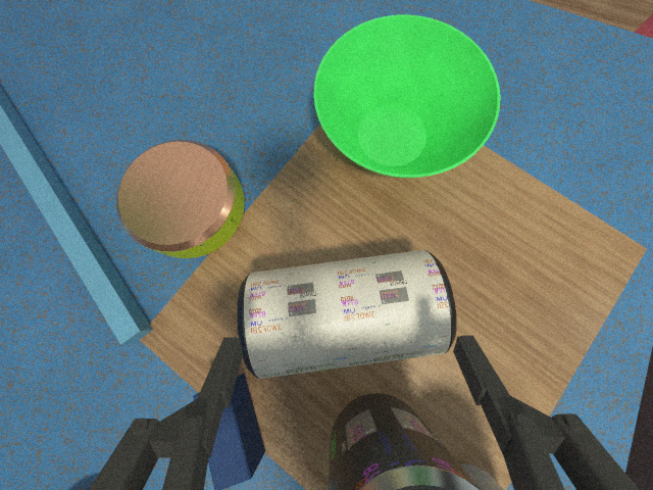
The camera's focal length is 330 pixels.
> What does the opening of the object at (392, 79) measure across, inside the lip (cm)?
12.0 centimetres
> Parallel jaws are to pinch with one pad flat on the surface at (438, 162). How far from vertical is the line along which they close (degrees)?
60 deg
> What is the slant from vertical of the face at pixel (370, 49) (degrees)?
29 deg
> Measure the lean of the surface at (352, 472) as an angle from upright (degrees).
0 deg
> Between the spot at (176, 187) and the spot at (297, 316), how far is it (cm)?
13.1 centimetres
